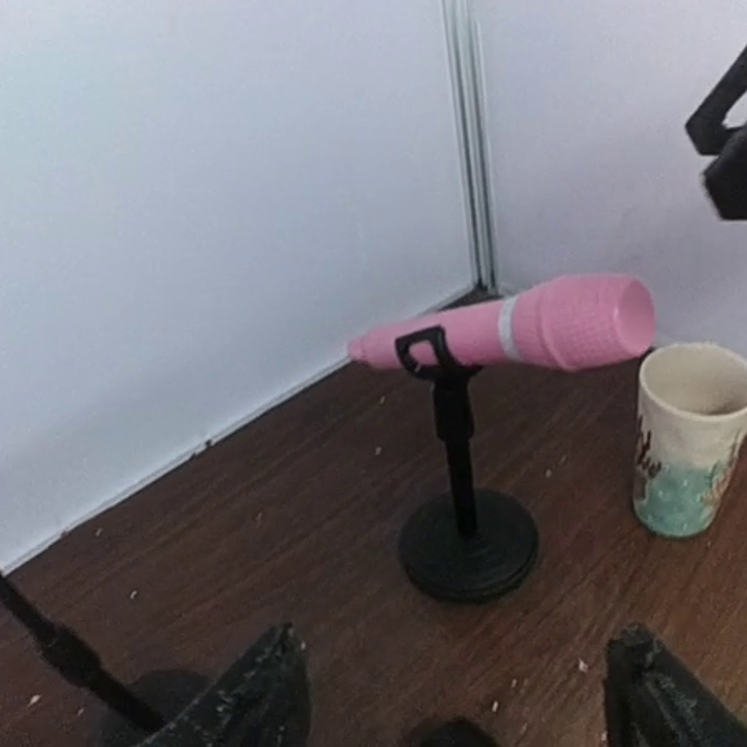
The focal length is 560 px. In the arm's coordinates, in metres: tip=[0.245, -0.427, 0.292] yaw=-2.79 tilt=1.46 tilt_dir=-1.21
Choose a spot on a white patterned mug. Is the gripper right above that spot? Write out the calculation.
White patterned mug: at (701, 391)
Spot straight below the gripper: below the picture
Gap right in the picture ≈ 0.182 m
Gap up in the picture ≈ 0.304 m
Picture right, in the arm's axes = (cos(yaw), sin(yaw)) = (cos(-2.79), sin(-2.79)) = (-0.939, -0.344)
Picture up, in the arm's axes = (-sin(yaw), cos(yaw)) = (0.344, -0.939)
Move = gap right · picture right + gap up · picture up = 0.182 · (-0.939, -0.344) + 0.304 · (0.344, -0.939) = (-0.066, -0.348) m
Goal = tip + move = (0.245, -0.427) + (-0.066, -0.348) = (0.179, -0.775) m
Distance to move = √((-0.066)² + (-0.348)²) = 0.354 m
Lined up (within 0.02 m)? 0.354 ≥ 0.02, so no
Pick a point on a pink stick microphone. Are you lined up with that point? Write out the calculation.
Pink stick microphone: at (579, 321)
Spot straight below the gripper: below the picture
Gap right in the picture ≈ 0.050 m
Gap up in the picture ≈ 0.160 m
Picture right, in the arm's axes = (cos(yaw), sin(yaw)) = (cos(-2.79), sin(-2.79)) = (-0.939, -0.344)
Picture up, in the arm's axes = (-sin(yaw), cos(yaw)) = (0.344, -0.939)
Move = gap right · picture right + gap up · picture up = 0.050 · (-0.939, -0.344) + 0.160 · (0.344, -0.939) = (0.008, -0.167) m
Goal = tip + move = (0.245, -0.427) + (0.008, -0.167) = (0.253, -0.594) m
Distance to move = √(0.008² + (-0.167)²) = 0.167 m
Lined up (within 0.02 m)? 0.167 ≥ 0.02, so no
